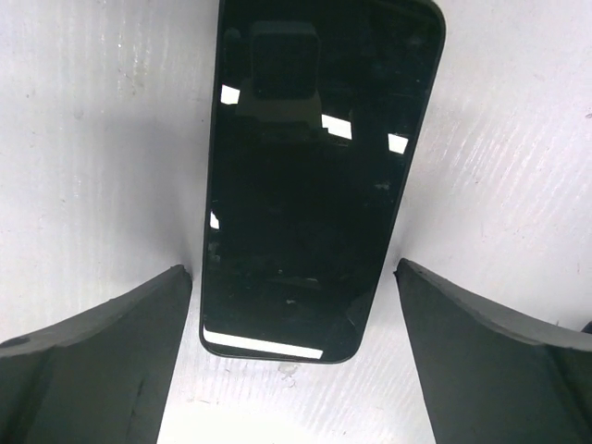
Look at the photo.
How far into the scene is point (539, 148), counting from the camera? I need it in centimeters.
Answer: around 13.7 centimeters
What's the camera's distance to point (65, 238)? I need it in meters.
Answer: around 0.144 meters
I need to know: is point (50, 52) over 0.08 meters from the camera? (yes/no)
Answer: yes
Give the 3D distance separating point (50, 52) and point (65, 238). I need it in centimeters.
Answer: around 6.9 centimeters
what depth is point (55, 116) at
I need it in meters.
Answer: around 0.125 meters
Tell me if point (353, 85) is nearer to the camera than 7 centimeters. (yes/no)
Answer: no
